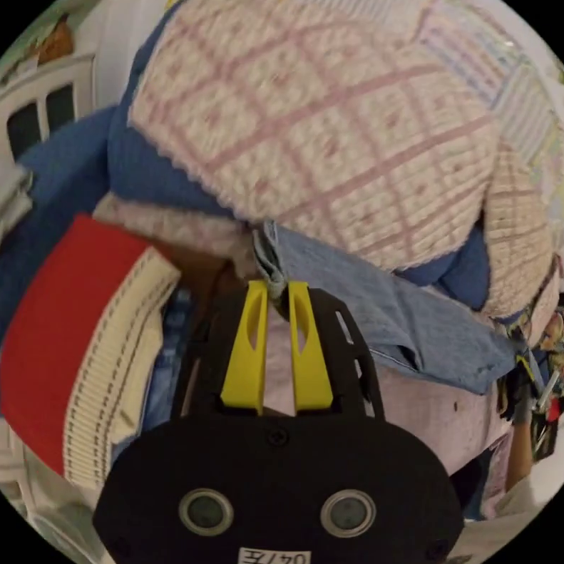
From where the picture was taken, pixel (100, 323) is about 10.4 inches away.
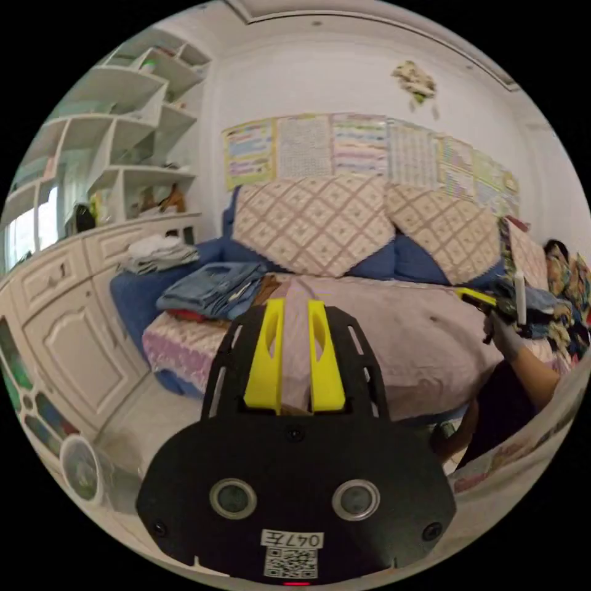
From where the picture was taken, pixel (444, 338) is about 23.8 inches away.
